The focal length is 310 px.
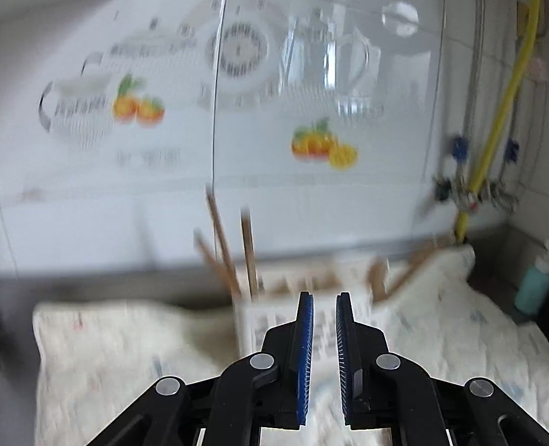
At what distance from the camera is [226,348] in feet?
1.323

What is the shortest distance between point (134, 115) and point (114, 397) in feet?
1.123

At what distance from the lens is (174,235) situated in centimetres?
38.9

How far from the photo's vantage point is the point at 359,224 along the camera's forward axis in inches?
18.10

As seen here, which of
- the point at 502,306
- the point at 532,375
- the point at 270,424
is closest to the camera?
the point at 270,424

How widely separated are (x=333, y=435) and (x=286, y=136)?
36.3 centimetres

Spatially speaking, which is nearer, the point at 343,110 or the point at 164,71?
the point at 164,71

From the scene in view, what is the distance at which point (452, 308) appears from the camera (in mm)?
476

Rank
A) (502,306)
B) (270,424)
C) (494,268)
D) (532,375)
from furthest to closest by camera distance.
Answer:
(494,268) → (502,306) → (532,375) → (270,424)

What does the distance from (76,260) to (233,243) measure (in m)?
0.231

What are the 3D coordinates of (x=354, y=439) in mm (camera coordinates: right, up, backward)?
(79, -242, -268)

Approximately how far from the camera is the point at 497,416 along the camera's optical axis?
0.045 m

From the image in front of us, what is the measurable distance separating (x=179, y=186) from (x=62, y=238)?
189 millimetres

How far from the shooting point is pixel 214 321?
0.394 metres

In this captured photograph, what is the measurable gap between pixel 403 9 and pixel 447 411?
0.473 m

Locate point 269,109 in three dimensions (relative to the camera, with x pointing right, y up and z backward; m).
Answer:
(-0.010, 0.138, -0.356)

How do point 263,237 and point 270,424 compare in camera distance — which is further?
point 263,237

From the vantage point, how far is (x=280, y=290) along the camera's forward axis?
0.356m

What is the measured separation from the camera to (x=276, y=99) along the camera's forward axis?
353mm

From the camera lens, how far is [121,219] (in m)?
0.360

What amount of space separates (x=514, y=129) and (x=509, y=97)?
0.320 ft

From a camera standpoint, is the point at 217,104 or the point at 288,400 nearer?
the point at 288,400

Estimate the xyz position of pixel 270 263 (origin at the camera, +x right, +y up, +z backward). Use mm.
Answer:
(-7, -57, -427)
